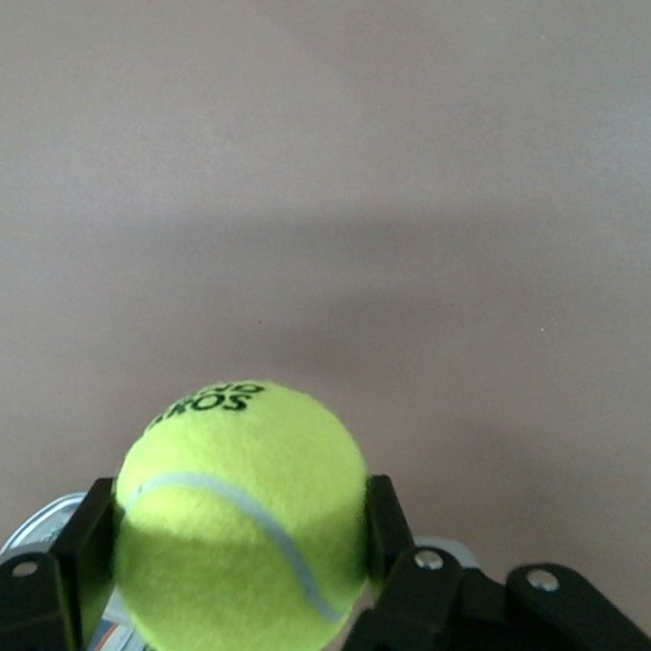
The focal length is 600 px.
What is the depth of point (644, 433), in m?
0.38
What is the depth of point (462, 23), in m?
0.39
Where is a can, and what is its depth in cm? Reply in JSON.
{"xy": [116, 627], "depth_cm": 17.7}
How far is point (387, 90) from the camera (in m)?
0.41
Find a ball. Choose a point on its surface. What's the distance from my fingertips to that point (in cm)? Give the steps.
Where the fingertips would meet: pixel (243, 500), depth ≈ 16.4 cm
Ball: pixel (242, 554), depth ≈ 11.9 cm
Ahead = object depth - fingertip depth = 11.9 - 16.4 = -4.5 cm
Right of the fingertips ≈ 0.3 cm
Down from the fingertips ≈ -0.6 cm
Total distance = √(ahead² + right² + down²) = √((-4.5)² + 0.3² + (-0.6)²) = 4.5 cm
